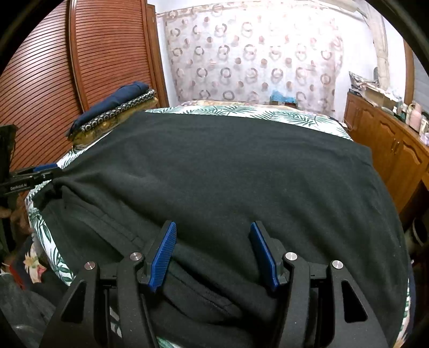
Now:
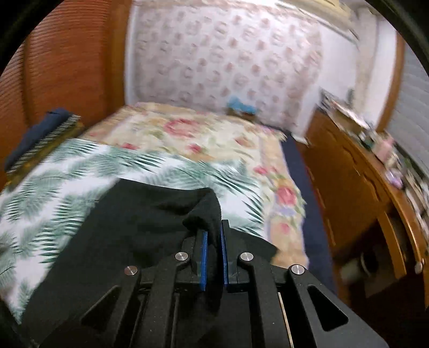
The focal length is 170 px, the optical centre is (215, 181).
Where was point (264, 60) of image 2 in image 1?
[293, 52]
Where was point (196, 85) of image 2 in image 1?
[236, 83]
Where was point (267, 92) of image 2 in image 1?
[303, 81]
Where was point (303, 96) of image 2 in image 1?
[335, 81]
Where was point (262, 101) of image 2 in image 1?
[300, 91]
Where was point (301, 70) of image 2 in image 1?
[328, 56]
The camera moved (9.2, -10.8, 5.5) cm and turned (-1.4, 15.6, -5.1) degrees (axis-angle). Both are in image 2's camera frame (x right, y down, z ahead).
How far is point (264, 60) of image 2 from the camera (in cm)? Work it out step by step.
Match in image 1: (293, 52)
Lens distortion: too large to triangulate
Depth: about 142.9 cm
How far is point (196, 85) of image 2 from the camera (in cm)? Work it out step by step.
Match in image 1: (236, 83)
Lens distortion: too large to triangulate
Depth: about 173.2 cm
